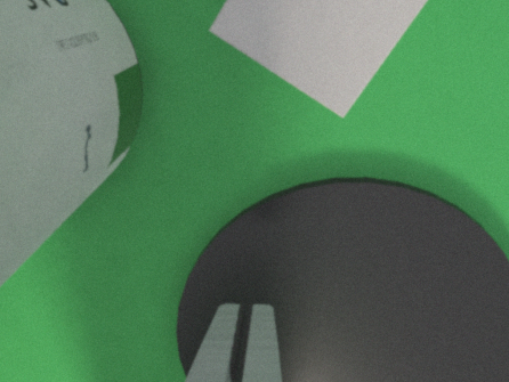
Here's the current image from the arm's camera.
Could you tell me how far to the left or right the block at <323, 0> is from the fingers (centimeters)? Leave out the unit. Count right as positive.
1.6

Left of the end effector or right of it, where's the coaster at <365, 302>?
right

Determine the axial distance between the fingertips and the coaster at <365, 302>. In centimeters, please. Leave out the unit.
2.5

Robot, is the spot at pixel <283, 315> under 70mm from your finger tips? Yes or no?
Yes

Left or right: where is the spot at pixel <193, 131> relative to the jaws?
left

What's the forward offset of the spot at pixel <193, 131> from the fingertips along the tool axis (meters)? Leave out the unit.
0.030

